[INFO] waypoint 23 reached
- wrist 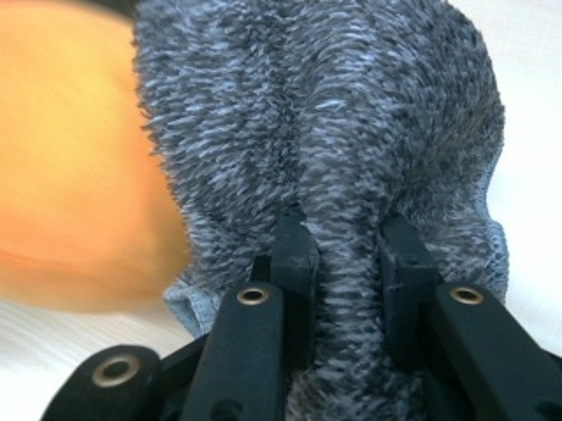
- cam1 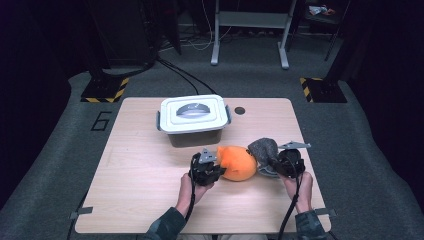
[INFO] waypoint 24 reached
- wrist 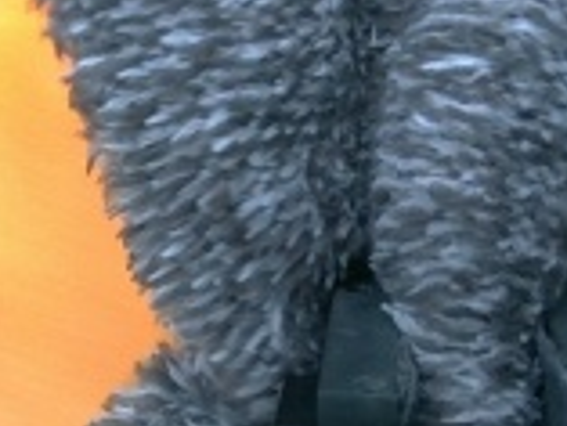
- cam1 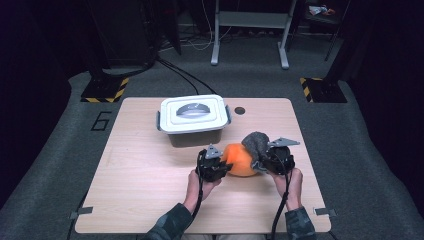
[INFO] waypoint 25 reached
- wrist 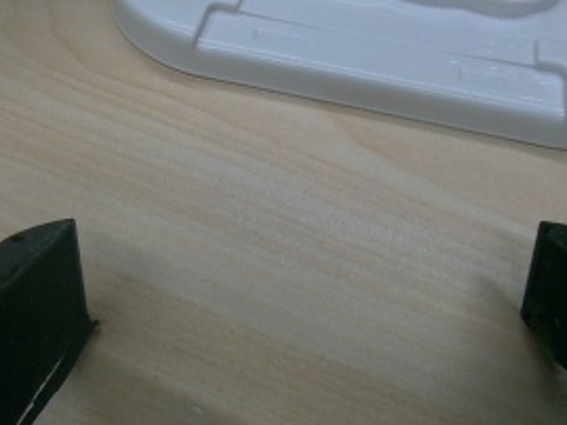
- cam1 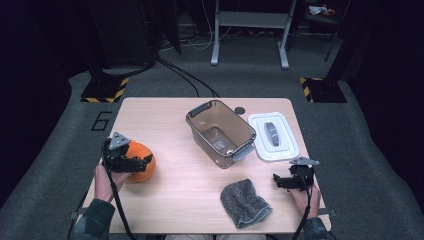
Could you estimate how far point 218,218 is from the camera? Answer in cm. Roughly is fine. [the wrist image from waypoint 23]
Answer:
10 centimeters
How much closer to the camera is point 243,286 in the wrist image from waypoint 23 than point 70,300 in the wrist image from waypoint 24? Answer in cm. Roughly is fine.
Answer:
4 centimeters
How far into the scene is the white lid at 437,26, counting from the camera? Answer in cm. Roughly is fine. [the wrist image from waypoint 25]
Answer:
13 centimeters
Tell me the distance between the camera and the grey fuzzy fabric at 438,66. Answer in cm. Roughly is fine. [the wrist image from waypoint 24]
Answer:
8 centimeters
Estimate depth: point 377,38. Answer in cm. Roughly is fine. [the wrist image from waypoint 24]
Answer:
8 centimeters
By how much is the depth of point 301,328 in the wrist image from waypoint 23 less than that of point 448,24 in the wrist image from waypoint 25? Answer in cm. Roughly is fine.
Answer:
5 centimeters
